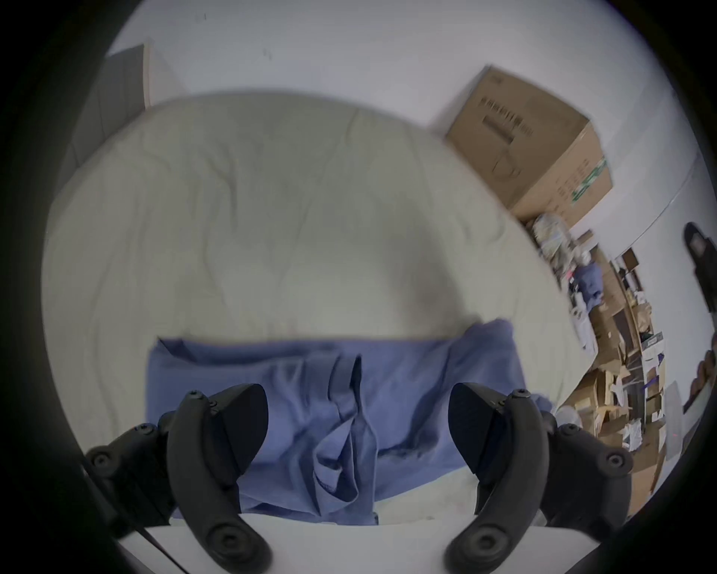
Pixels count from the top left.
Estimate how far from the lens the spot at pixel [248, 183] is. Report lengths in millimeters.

269 mm

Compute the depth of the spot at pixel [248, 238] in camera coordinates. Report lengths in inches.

9.0 in

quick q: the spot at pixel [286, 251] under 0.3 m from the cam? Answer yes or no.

yes

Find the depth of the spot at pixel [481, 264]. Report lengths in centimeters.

36.3 cm

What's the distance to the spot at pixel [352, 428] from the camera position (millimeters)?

162 mm

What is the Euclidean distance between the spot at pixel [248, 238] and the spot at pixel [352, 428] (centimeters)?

23.2 cm

